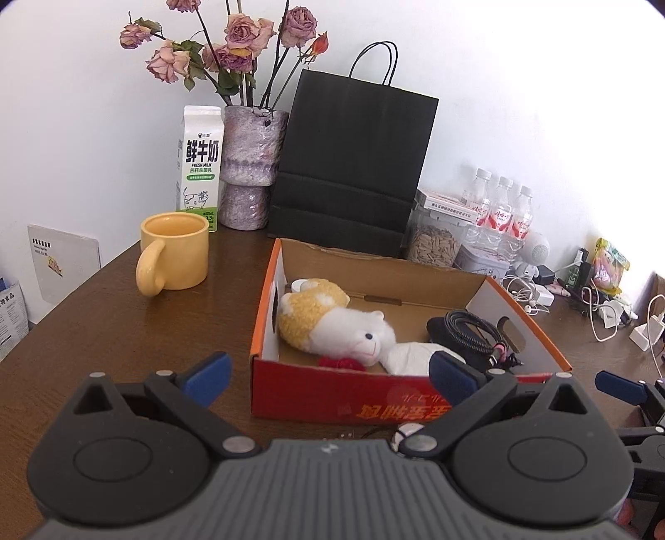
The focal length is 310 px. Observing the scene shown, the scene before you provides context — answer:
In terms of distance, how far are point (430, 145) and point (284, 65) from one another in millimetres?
347

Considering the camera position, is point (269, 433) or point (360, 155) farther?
point (360, 155)

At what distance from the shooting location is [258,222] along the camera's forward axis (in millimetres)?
593

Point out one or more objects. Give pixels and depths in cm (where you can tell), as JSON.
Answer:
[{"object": "dark pouch", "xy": [469, 332]}, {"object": "yellow mug", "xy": [174, 253], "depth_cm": 34.0}, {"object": "yellow-and-white plush toy", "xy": [332, 324], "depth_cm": 28.6}, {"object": "orange-red cardboard box", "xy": [266, 315], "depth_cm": 24.7}]

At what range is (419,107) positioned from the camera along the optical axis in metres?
0.47

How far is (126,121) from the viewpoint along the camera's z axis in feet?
1.89

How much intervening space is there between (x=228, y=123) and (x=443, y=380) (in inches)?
21.24

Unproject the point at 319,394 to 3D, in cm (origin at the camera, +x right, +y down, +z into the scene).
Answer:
(-0.8, 8.7, 21.9)

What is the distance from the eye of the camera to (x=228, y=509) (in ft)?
0.13

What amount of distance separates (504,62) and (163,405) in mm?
793

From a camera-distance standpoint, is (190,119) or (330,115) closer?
(190,119)

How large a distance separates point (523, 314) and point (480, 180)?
1.195ft

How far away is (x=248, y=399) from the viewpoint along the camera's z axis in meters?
0.25

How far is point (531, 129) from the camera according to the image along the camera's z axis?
550 mm

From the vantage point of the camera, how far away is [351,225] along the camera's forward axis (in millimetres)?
569

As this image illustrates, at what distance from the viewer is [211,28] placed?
1.572 feet

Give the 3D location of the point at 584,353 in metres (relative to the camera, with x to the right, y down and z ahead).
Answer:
(0.469, 0.141, 0.418)

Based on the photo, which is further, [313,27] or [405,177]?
[405,177]
